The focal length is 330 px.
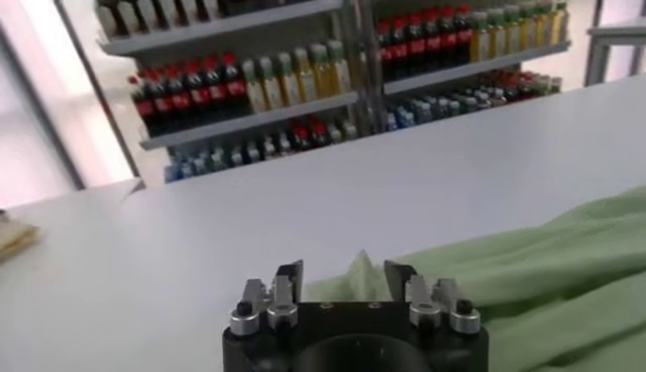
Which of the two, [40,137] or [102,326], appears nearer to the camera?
[102,326]

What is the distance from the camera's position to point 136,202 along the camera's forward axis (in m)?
0.55

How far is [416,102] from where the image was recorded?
60.42 inches

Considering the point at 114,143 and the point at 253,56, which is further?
the point at 114,143

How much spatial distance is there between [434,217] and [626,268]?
6.25 inches

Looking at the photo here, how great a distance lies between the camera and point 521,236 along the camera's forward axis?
0.971 feet

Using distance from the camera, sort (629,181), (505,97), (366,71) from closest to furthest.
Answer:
(629,181)
(366,71)
(505,97)

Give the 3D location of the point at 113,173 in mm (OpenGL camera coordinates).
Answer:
(-1311, 112, -2068)

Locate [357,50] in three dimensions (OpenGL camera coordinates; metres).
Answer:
(0.131, 0.532, -1.254)

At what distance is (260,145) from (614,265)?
1410 millimetres

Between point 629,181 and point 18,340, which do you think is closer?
point 18,340

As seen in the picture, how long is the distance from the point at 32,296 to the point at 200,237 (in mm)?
184

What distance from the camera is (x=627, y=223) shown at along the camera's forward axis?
285mm

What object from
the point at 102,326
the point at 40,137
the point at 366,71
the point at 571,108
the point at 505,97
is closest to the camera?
the point at 102,326

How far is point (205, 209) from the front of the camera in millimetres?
480

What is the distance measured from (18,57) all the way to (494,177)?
2.34 meters

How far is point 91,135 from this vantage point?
6.439ft

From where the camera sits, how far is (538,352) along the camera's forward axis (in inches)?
8.22

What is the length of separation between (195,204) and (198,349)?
0.28 meters

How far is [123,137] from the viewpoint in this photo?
1.22 metres

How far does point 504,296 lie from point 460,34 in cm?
140.8

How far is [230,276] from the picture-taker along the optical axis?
336 millimetres

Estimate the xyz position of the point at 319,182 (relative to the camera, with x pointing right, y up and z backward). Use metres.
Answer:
(-0.005, 0.013, -0.490)
